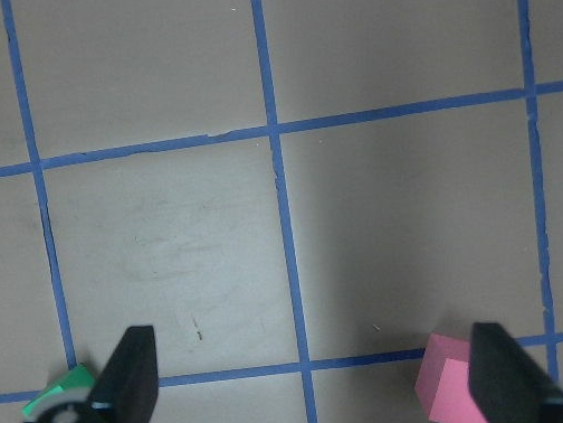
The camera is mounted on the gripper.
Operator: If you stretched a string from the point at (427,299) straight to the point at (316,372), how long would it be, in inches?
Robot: 5.2 inches
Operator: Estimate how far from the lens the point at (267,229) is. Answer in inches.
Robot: 20.1 inches
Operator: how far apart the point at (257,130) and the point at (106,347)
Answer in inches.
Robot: 10.6 inches
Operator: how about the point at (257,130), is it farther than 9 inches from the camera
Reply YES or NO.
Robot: YES
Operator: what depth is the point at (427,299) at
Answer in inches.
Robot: 20.1 inches
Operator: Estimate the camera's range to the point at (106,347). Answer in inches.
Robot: 21.0 inches
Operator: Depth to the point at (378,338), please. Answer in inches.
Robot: 20.4 inches
